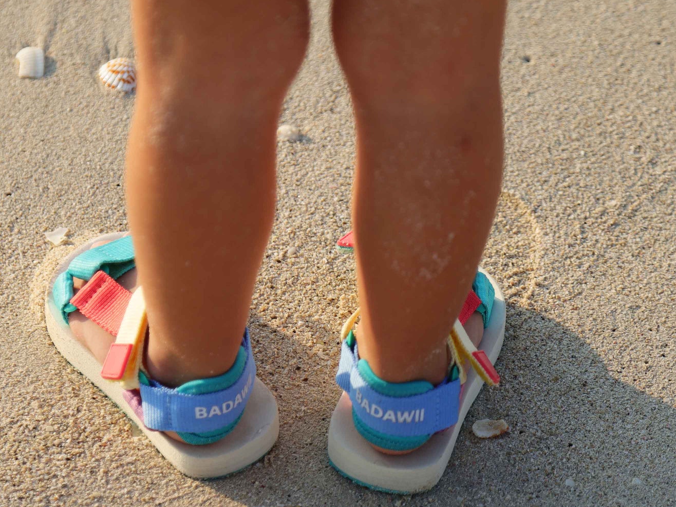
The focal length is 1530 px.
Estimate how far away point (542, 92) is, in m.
1.073
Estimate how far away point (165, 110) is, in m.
0.706
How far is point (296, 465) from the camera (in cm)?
86.0
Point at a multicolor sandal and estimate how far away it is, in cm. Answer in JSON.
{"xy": [155, 408], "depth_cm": 81.5}
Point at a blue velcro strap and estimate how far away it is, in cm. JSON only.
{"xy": [398, 408], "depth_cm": 80.6}
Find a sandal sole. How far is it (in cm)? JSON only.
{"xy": [169, 448], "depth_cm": 83.8}
